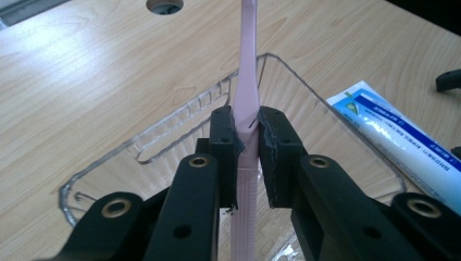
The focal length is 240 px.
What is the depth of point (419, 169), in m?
0.20
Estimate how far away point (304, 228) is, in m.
0.07
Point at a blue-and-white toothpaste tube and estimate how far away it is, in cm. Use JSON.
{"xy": [430, 165], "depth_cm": 19.7}
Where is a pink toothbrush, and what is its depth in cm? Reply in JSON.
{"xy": [245, 107], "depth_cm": 10.4}
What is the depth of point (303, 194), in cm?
7.6
